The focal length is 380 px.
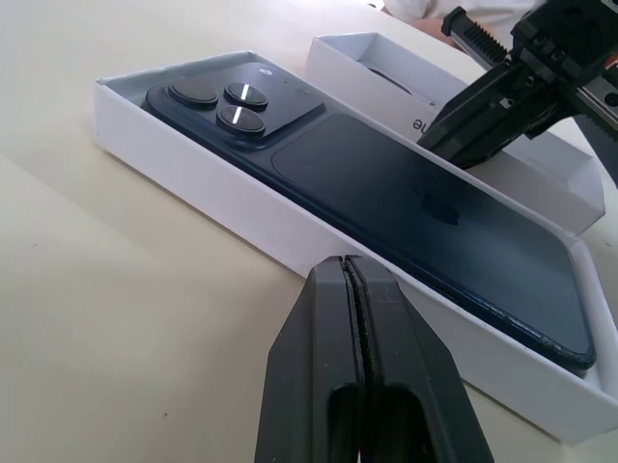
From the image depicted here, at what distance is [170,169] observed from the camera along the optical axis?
0.118m

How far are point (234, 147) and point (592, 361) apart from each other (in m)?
0.114

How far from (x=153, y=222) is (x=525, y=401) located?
0.116 m

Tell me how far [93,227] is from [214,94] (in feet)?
0.185

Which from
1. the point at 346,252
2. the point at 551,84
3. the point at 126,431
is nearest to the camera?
the point at 126,431

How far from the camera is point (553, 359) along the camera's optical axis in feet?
0.325

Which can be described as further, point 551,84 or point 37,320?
point 551,84

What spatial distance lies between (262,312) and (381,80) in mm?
169

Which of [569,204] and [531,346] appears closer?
[531,346]

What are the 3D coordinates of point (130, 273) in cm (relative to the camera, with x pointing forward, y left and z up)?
(9.7, 4.6, -1.0)

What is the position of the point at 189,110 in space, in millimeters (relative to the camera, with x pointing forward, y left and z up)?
(118, 37, 38)

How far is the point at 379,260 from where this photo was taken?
9.5 centimetres

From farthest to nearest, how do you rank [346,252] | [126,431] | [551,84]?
[551,84] > [346,252] > [126,431]

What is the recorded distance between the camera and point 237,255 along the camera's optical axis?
0.373 ft

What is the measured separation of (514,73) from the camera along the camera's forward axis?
169 mm

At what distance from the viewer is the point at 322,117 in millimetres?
156

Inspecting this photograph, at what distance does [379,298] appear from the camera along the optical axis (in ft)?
0.236

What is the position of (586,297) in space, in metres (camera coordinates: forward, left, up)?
(0.129, -0.094, -0.022)

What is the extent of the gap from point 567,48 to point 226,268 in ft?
0.533

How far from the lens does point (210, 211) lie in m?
0.121

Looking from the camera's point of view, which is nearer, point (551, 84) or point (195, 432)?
point (195, 432)

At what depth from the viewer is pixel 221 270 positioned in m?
0.107
